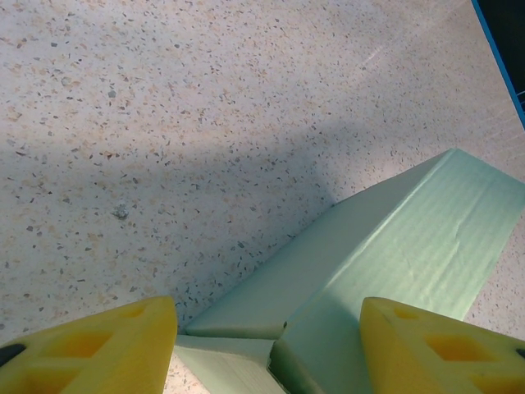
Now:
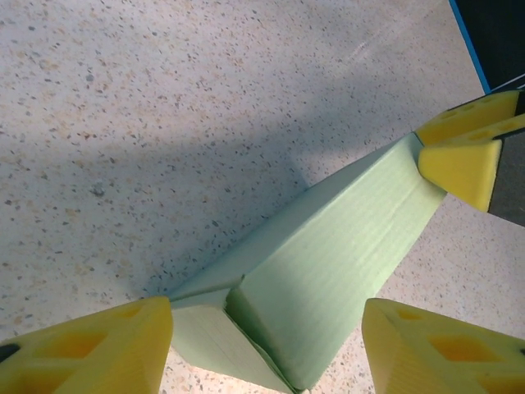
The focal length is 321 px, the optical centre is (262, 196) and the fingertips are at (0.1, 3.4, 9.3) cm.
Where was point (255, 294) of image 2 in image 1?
[299, 344]
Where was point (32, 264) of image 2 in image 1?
[54, 294]
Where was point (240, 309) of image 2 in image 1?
[284, 364]
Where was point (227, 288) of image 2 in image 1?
[269, 340]
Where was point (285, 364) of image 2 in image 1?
out of view
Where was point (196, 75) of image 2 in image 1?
[219, 87]
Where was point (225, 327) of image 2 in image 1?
[266, 384]
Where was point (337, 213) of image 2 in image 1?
[384, 241]
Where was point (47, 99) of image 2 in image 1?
[69, 118]
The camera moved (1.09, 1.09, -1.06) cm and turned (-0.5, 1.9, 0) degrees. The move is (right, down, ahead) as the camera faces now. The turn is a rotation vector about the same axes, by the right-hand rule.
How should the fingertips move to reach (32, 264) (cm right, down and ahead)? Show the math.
In image 1: (54, 294)
Lens distortion: small
Corrected for the turn = (54, 294) rotated by (0.5, -1.9, 0) degrees = (39, 293)
Disparity in y = 293 - 264 = 29 px
Pixels from centre = 293 - 196 = 97 px
Depth = (focal length · move down - pixels from centre · move ahead) / disparity = (321 · 1.09 - 97 · (-1.06)) / 29 = (349.89 - (-102.82)) / 29 = 452.71 / 29 = 15.6 cm
Right of the camera ≈ -11.4 cm
Down from the camera ≈ 3.4 cm
Offset = (right, down, depth) - fingertips = (-11.4, 3.4, 15.6) - (0.1, 3.4, 9.3) = (-11.5, 0.0, 6.3) cm
Between the fingers? no
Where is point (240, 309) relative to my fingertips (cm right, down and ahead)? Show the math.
In image 1: (284, 364)
Lens distortion: small
Corrected for the turn = (284, 364) rotated by (0.5, -1.9, 0) degrees = (273, 360)
Disparity in y = 360 - 309 = 51 px
Pixels from centre = 360 - 196 = 164 px
Depth = (focal length · move down - pixels from centre · move ahead) / disparity = (321 · 1.09 - 164 · (-1.06)) / 51 = (349.89 - (-173.84)) / 51 = 523.73 / 51 = 10.3 cm
Right of the camera = (x - centre x) · depth / focal length = (240 - 262) · 10.3 / 321 = -0.7 cm
Down from the camera = (y - centre y) · depth / focal length = (309 - 196) · 10.3 / 321 = 3.6 cm
Offset = (right, down, depth) - fingertips = (-0.7, 3.6, 10.3) - (0.1, 3.4, 9.3) = (-0.8, 0.2, 1.0) cm
Between the fingers? maybe
